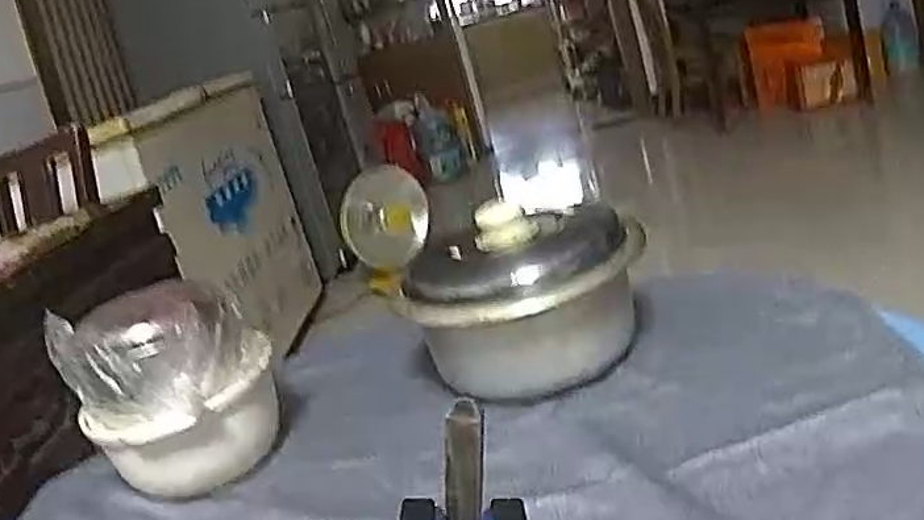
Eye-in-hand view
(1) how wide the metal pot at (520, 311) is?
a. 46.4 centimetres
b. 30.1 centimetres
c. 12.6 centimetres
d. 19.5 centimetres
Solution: d. 19.5 centimetres
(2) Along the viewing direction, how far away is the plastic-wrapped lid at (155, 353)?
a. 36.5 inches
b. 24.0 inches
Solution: b. 24.0 inches
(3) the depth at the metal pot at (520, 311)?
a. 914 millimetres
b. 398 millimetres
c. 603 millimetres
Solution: c. 603 millimetres
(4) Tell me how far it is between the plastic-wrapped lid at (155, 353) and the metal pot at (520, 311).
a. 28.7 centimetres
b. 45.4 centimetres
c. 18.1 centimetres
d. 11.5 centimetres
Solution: a. 28.7 centimetres
